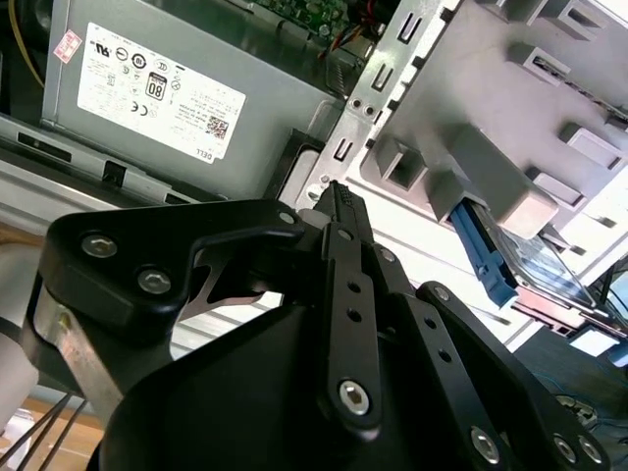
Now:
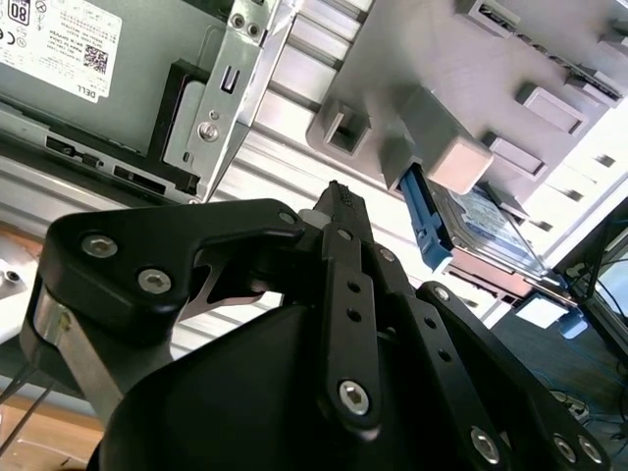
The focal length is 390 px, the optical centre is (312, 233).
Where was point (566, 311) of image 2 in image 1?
[617, 342]
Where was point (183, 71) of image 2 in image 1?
[300, 141]
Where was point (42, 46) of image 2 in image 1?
[171, 117]
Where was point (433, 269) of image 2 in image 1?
[499, 306]
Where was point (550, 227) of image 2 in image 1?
[584, 251]
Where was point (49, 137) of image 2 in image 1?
[169, 194]
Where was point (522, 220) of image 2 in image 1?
[563, 248]
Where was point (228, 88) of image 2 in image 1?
[339, 157]
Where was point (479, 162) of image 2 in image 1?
[545, 212]
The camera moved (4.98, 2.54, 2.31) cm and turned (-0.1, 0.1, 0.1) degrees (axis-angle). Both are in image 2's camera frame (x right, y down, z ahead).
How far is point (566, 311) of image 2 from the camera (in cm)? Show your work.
Match in image 1: (617, 342)
Lens distortion: small
Without the rotation = (617, 342) rotated by (0.1, -0.1, -0.1) degrees = (616, 341)
Parallax in x = 616 - 566 = 50 px
Pixels from centre = 616 - 312 = 304 px
Depth = (focal length × move right - pixels from centre × move ahead) / parallax = (390 × 4.98 - 304 × 2.31) / 50 = (1942.2 - 702.24) / 50 = 1239.96 / 50 = 24.8 cm
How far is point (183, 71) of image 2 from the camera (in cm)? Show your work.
Match in image 1: (300, 141)
Lens distortion: small
Without the rotation = (300, 141) rotated by (0.1, -0.1, -0.1) degrees = (299, 140)
Parallax in x = 299 - 183 = 116 px
Pixels from centre = 299 - 312 = -13 px
Depth = (focal length × move right - pixels from centre × move ahead) / parallax = (390 × 4.98 - (-13) × 2.31) / 116 = (1942.2 - (-30.03)) / 116 = 1972.23 / 116 = 17.0 cm
